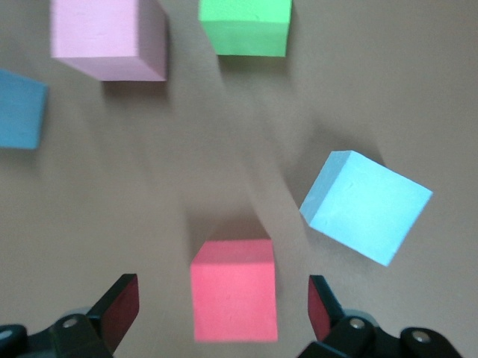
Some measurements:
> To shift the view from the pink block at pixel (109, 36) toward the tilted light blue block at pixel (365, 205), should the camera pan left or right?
right
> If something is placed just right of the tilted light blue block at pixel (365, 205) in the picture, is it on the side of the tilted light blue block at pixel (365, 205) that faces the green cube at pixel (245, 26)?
no
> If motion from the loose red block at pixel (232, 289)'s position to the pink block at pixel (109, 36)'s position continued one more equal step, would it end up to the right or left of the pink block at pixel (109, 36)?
left
